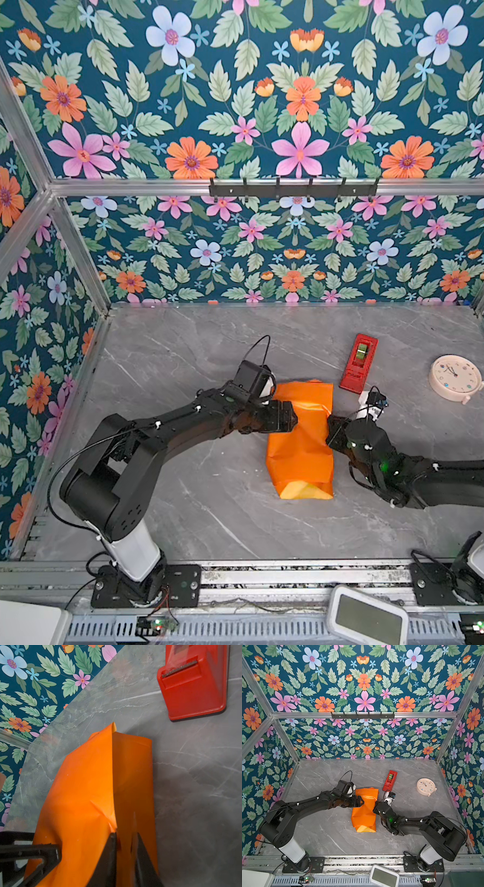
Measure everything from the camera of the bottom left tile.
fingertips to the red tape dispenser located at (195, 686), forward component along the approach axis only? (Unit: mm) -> 82 mm
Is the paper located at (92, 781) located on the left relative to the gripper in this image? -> yep
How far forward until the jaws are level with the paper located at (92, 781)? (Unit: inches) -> 1.8 in
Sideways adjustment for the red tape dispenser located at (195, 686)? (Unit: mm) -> 70 mm right
